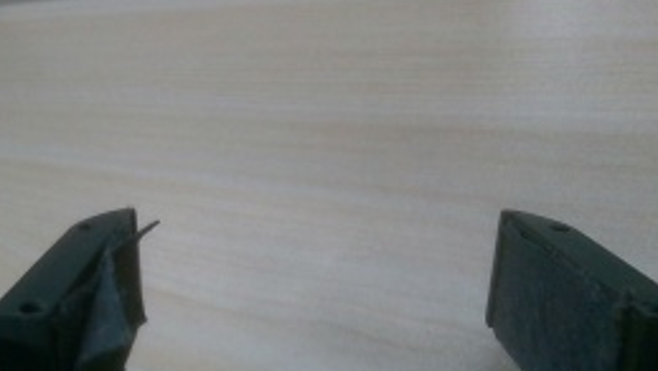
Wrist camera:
Between the spot at pixel (82, 130) and the spot at pixel (67, 341), the lens is nearest to the spot at pixel (67, 341).
The distance from the camera to the spot at pixel (69, 130) is 20.7cm.
Depth-wise, of the spot at pixel (118, 44) and the spot at pixel (415, 334), the nearer is the spot at pixel (415, 334).
The estimated depth of the spot at pixel (64, 204) from the camera is 18.6cm.
From the lens, the spot at pixel (618, 64) is about 16.0cm away.
In the real scene, the spot at pixel (67, 341) and the spot at pixel (415, 334) are separated by 8.6cm, point to point.
